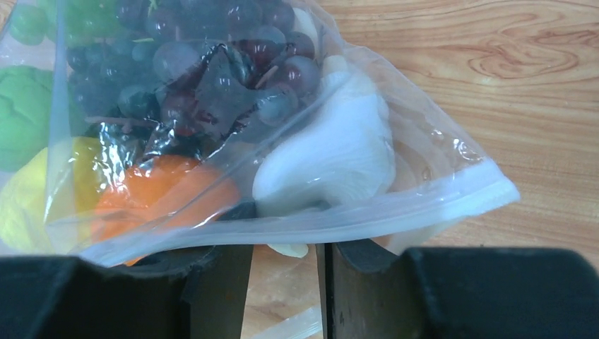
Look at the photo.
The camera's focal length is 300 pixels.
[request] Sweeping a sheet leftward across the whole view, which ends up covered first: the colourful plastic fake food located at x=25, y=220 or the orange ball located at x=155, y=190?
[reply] the orange ball
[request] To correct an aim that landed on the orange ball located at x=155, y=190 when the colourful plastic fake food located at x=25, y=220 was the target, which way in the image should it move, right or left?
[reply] left
